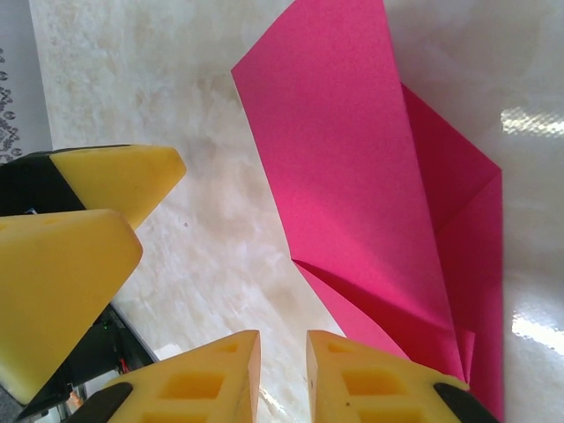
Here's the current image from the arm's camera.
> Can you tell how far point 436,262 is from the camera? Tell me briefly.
I'd say 11.4 cm.
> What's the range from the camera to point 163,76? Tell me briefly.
Point 163,76 sits about 23.5 cm away.
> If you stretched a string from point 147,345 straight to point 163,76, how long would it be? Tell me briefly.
It's about 28.8 cm.
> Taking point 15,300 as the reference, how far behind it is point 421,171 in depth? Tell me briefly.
Point 421,171 sits 5.3 cm further back.
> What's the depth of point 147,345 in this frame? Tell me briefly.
Somewhere near 38.1 cm.
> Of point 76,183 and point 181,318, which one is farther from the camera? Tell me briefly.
It's point 181,318.
